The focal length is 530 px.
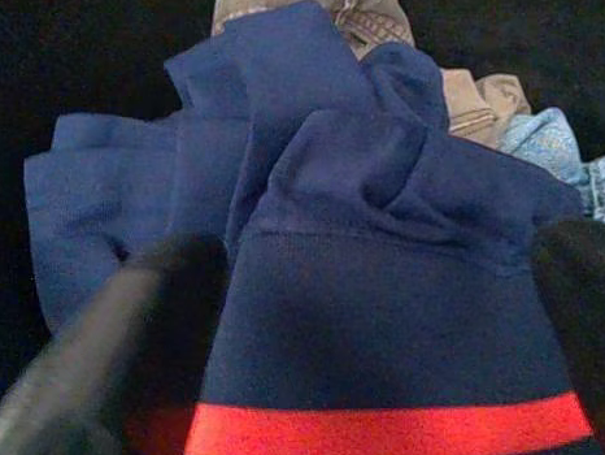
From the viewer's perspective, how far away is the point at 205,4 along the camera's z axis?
248mm

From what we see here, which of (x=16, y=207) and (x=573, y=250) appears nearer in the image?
(x=573, y=250)

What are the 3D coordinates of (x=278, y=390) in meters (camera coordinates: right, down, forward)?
(-0.006, 0.041, 0.130)

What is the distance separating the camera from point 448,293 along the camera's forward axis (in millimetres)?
155

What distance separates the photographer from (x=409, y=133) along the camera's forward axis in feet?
0.533

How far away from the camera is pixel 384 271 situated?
154 millimetres

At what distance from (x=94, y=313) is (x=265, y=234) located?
87 millimetres

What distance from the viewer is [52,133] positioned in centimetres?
21.4

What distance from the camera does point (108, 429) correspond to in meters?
0.059

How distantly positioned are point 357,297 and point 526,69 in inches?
7.74

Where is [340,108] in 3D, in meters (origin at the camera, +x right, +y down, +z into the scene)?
(0.013, -0.040, 0.177)

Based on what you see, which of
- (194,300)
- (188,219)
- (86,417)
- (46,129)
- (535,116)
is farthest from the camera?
(535,116)

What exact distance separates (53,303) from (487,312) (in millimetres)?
138

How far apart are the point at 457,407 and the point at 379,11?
205mm

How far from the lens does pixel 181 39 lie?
25.0 cm

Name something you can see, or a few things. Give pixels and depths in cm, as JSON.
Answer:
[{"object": "navy garment", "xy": [370, 256], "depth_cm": 15.5}]

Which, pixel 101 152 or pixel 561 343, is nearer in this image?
pixel 561 343

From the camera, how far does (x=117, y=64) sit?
0.234 meters
